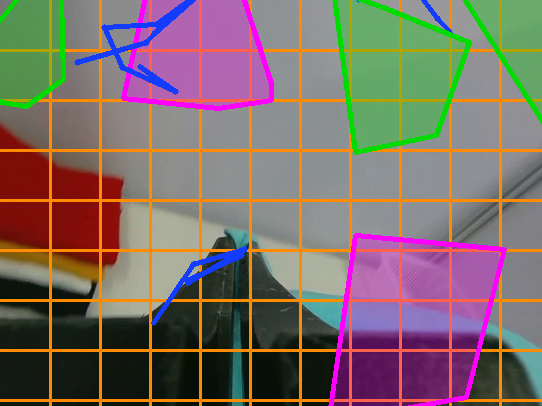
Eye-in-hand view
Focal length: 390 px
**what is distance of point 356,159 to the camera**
Approximately 84.6 cm.

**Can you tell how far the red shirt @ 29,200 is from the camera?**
Approximately 55.5 cm.

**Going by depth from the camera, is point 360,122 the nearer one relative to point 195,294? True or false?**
False.

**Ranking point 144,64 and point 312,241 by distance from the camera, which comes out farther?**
Point 312,241.

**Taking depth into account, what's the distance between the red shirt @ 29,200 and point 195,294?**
Approximately 57.7 cm.

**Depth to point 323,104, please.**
Approximately 73.5 cm.

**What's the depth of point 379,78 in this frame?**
Approximately 72.0 cm.

